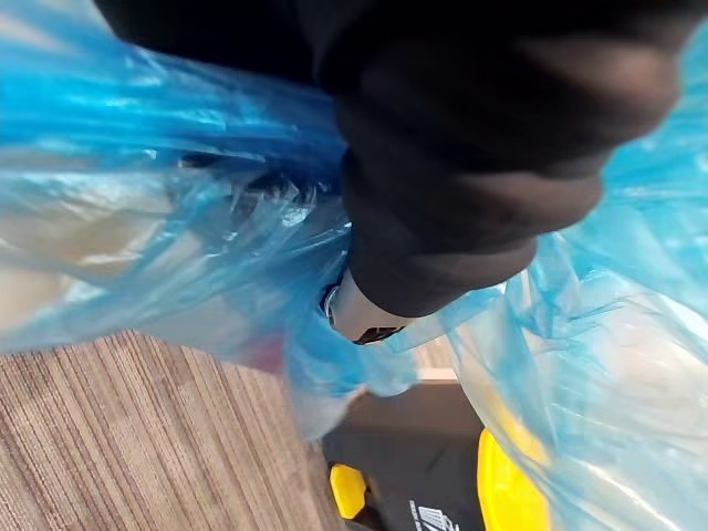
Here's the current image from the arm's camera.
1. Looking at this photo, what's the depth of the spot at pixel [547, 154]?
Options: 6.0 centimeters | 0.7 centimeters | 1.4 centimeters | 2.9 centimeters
6.0 centimeters
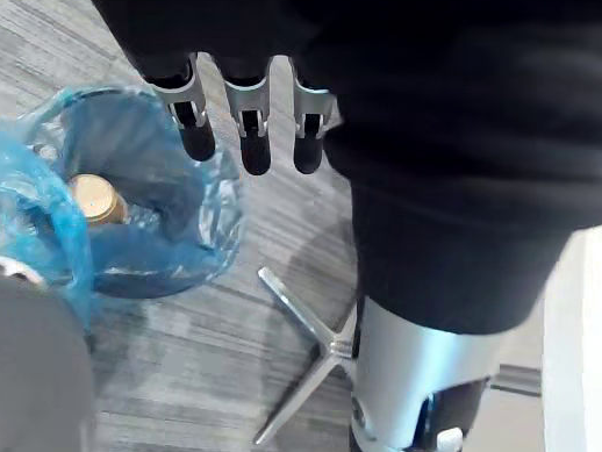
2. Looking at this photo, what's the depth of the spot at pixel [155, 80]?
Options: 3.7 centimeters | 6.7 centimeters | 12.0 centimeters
12.0 centimeters
